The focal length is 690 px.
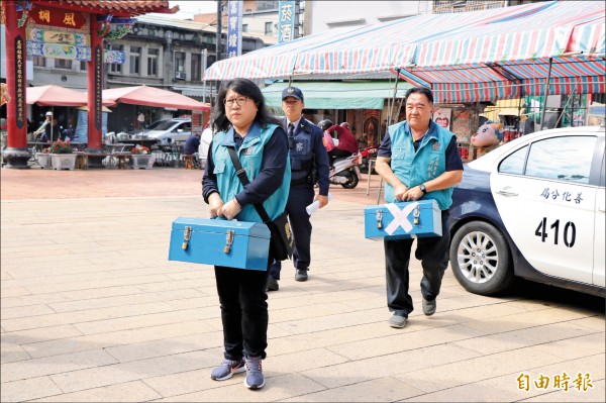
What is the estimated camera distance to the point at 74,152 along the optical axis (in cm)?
1705

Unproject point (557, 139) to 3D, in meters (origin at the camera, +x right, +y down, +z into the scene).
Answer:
(1.89, -0.46, 5.15)

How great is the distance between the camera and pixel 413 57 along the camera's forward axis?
28.9 feet

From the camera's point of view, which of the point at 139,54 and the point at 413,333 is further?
the point at 139,54

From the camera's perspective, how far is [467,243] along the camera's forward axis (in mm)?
5574

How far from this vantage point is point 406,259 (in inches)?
176

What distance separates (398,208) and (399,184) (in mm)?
186

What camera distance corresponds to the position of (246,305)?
11.2ft

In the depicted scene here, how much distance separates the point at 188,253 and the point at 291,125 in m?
2.47

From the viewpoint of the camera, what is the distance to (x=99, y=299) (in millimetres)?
5078

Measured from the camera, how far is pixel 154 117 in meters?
37.5

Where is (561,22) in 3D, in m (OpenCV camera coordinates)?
(2.88, -1.99, 7.72)

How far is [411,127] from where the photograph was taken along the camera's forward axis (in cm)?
432

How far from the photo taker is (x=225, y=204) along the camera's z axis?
328 centimetres

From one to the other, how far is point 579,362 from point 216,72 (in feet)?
30.2

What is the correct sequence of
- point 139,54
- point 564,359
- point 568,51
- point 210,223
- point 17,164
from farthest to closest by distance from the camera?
point 139,54 > point 17,164 > point 568,51 > point 564,359 > point 210,223

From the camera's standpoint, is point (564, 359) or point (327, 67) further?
point (327, 67)

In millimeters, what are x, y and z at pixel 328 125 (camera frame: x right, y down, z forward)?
(536, -1577, 14406)

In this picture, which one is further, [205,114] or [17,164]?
[205,114]

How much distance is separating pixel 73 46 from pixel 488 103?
10251 mm

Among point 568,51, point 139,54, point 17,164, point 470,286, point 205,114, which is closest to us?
point 470,286

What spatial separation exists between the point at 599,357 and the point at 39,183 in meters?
11.3

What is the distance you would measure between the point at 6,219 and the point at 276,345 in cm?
551
